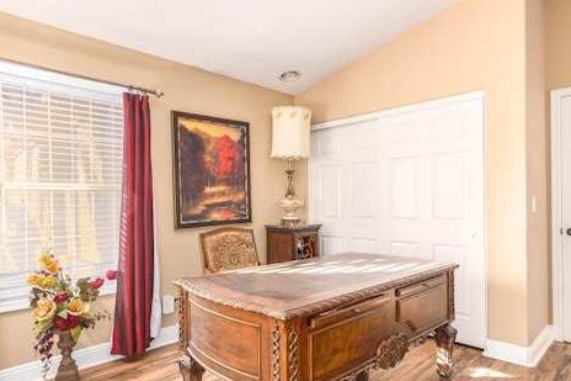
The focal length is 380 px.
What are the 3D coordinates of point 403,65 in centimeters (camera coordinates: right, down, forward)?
(110, -118, 367)

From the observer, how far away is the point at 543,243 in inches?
131

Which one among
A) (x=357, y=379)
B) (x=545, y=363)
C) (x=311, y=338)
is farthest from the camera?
(x=545, y=363)

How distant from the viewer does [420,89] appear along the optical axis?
3550 mm

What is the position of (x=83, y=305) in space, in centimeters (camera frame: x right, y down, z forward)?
(-139, 78, 249)

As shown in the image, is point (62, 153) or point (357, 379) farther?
point (62, 153)

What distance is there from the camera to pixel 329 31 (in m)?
3.38

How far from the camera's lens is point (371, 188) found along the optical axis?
3950 mm

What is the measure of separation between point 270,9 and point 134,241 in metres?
2.08

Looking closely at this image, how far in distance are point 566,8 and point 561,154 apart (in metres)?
1.25

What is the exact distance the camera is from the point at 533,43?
10.3ft

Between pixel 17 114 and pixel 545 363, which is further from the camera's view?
pixel 545 363

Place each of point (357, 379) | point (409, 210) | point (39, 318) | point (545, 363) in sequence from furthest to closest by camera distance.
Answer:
point (409, 210) → point (545, 363) → point (39, 318) → point (357, 379)

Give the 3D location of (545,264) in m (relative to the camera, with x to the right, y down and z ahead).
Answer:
(2.24, 0.64, 3.39)

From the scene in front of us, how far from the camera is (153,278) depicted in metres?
3.05

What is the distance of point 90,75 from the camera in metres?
2.83

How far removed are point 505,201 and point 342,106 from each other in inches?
72.1

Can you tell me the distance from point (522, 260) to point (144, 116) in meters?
3.15

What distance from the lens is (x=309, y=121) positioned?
13.6 feet

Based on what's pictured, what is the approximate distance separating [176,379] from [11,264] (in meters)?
1.39

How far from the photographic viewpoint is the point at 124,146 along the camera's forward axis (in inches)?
115

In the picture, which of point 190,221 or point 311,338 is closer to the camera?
point 311,338

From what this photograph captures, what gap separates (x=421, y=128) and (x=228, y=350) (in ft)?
8.87
